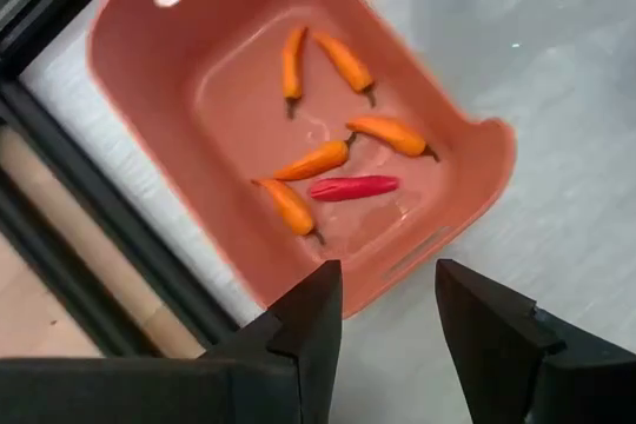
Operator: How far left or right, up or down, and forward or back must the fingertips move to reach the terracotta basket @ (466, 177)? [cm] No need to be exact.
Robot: Right: 6cm, up: 0cm and forward: 12cm.
